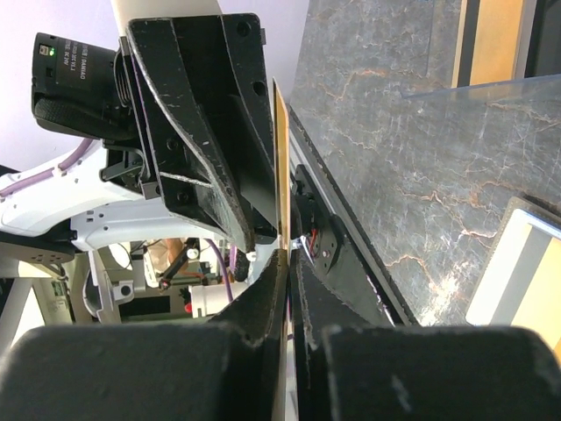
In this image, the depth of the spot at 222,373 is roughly 32 millimeters.
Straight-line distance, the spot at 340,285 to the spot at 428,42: 316 millimeters.
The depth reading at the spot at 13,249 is 450 millimeters.
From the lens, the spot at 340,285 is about 517 millimeters away.
